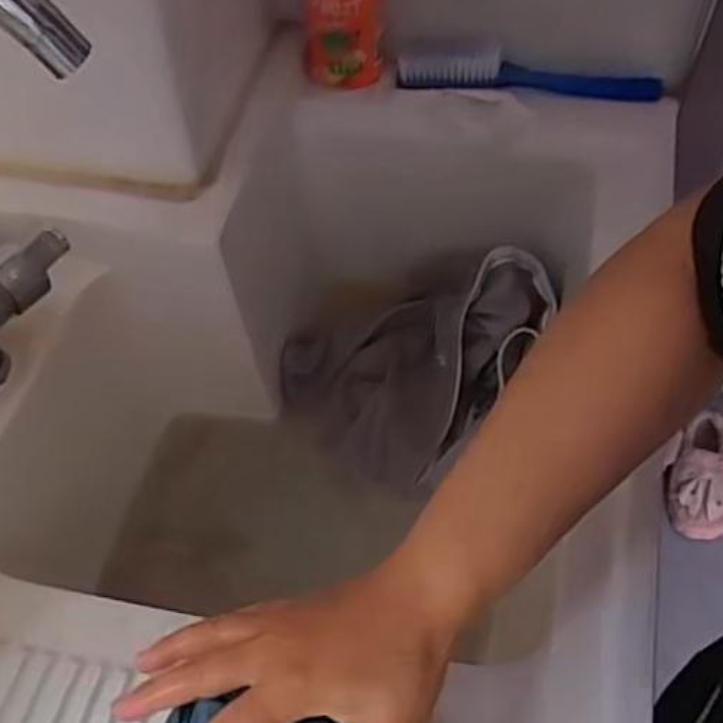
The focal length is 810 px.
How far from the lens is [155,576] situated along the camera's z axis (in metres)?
0.666

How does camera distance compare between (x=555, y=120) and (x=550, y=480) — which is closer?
(x=550, y=480)

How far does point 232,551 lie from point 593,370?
0.414 m

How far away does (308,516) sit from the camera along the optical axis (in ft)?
2.299

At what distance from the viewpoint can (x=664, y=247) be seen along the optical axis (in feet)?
1.229

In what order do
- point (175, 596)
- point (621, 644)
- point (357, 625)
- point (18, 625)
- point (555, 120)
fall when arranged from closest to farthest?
1. point (357, 625)
2. point (621, 644)
3. point (18, 625)
4. point (175, 596)
5. point (555, 120)

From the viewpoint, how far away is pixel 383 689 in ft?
1.125

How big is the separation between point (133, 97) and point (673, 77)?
466 millimetres

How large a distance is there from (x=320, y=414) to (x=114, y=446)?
0.609 feet

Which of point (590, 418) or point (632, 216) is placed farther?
point (632, 216)

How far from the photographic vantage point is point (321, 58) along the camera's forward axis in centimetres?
74.7

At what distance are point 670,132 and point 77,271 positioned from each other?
1.738ft

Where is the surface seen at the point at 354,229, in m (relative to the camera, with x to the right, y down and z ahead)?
(-0.006, -0.129, 0.812)

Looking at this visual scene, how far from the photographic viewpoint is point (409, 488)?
28.04 inches

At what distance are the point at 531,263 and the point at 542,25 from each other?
20.2 centimetres

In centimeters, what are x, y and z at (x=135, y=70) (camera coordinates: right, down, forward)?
(-16.8, -21.5, 62.0)

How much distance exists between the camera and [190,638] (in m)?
0.397

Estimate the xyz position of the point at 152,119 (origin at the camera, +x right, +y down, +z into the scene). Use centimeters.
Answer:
(-16.6, -19.1, 66.3)

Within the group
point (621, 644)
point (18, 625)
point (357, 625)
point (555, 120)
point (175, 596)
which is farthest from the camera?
point (555, 120)

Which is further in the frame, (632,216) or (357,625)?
(632,216)

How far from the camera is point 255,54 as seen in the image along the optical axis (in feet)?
2.323

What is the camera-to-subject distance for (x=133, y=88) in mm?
634

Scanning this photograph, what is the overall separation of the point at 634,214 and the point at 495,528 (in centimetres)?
48.5
